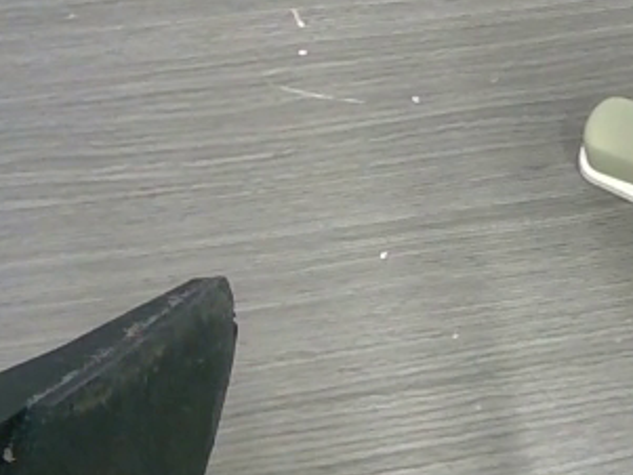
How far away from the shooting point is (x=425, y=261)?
0.382 meters

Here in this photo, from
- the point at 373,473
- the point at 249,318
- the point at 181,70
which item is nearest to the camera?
the point at 373,473

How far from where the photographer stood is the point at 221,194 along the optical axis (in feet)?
1.318

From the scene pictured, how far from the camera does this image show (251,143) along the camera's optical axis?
0.406 metres

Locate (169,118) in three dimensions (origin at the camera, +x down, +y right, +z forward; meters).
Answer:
(-0.052, -0.061, 0.414)

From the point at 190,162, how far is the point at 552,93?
0.527ft

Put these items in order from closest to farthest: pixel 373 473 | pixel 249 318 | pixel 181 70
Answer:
1. pixel 373 473
2. pixel 249 318
3. pixel 181 70

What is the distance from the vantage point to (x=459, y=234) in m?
0.383

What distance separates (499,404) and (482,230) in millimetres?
73

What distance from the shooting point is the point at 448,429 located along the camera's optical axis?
1.188 feet

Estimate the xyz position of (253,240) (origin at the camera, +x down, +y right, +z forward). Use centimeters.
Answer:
(0.1, -2.4, 39.4)

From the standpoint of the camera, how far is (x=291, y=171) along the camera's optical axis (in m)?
0.400

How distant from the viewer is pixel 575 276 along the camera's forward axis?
371 millimetres

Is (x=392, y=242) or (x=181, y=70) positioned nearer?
(x=392, y=242)

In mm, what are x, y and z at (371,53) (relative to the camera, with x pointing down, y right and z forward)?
(-83, 26, 411)

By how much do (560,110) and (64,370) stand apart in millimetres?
322

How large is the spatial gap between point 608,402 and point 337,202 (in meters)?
0.141

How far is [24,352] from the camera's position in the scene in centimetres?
39.3

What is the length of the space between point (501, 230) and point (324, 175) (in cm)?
7.9

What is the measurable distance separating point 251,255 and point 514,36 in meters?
0.153

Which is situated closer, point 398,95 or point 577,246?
point 577,246

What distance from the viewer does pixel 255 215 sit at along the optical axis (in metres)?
0.397

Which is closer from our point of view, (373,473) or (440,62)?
(373,473)
